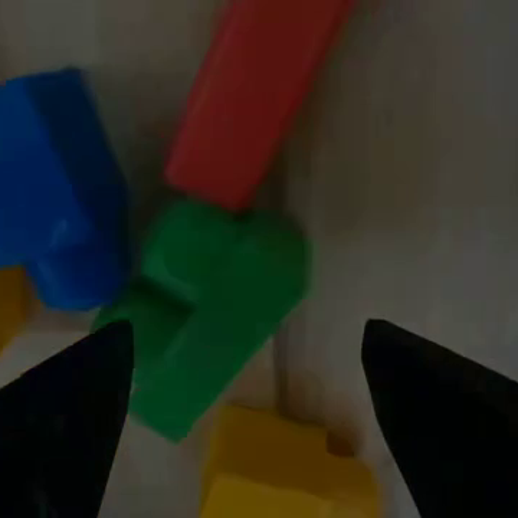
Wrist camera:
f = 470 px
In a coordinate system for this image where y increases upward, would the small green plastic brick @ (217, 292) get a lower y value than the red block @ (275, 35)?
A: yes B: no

A

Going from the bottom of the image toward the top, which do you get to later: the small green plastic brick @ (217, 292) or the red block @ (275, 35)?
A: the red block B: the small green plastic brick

A

